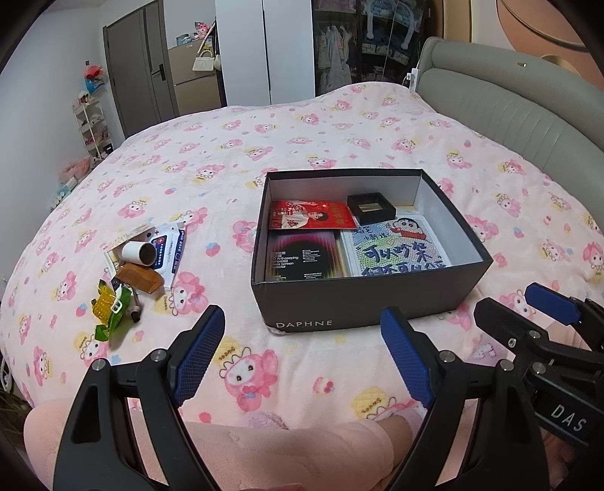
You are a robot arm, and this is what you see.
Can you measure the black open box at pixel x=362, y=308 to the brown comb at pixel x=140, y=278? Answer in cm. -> 36.0
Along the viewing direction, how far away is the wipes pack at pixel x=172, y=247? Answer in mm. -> 388
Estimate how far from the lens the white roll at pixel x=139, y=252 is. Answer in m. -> 0.339
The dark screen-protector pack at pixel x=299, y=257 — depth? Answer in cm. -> 33.3
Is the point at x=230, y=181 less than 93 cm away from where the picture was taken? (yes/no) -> yes
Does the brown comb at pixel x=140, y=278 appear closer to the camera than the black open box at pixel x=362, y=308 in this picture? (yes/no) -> no
